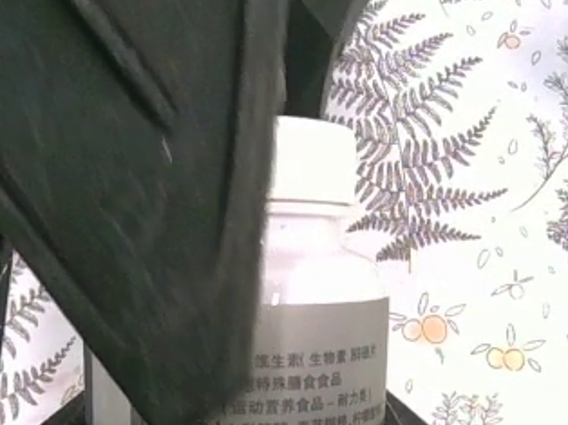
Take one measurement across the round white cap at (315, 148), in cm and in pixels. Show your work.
Physical span ≈ 1.2 cm
Edge pixels: (311, 201), (318, 120)
Span in the image = √((318 − 311)² + (201 − 120)²) = 81 px
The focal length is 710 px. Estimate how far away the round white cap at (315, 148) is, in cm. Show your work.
Distance from the camera = focal length × physical span / span in the image = 710 × 1.2 / 81 = 10.5 cm
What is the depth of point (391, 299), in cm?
32.1
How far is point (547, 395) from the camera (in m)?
0.31
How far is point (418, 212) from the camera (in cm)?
33.2
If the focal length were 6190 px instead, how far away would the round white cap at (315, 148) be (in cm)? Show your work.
Distance from the camera = focal length × physical span / span in the image = 6190 × 1.2 / 81 = 91.7 cm
